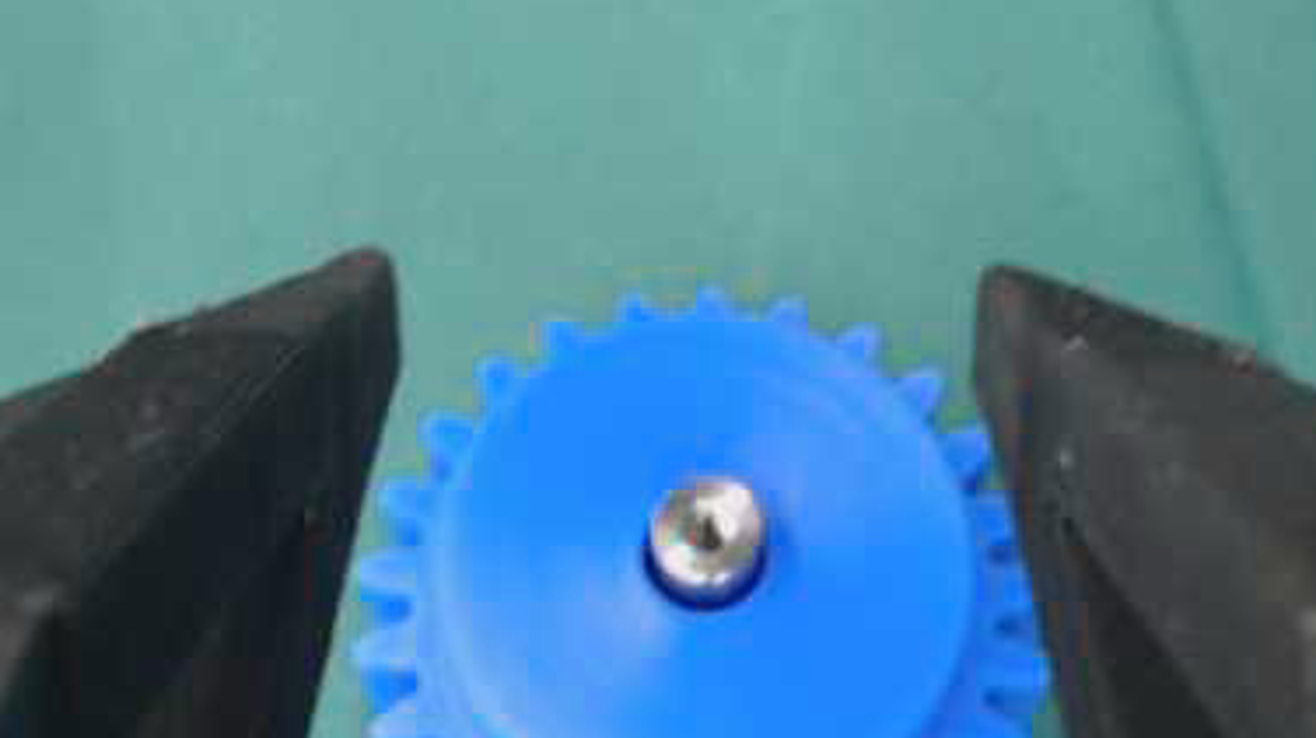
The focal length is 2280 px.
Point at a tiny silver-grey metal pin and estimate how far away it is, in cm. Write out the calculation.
Location: (705, 526)
Opposite edges: (700, 610), (712, 477)
Size in pixels = sqrt((712 - 700)**2 + (610 - 477)**2) = 134 px
Actual size ~ 1.4 cm
Distance from the camera = focal length * actual size / size in pixels = 2280 * 1.4 / 134 = 23.8 cm
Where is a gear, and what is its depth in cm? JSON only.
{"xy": [705, 613], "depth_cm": 24.6}
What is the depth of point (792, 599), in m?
0.246
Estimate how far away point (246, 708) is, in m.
0.132
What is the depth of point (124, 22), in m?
0.334
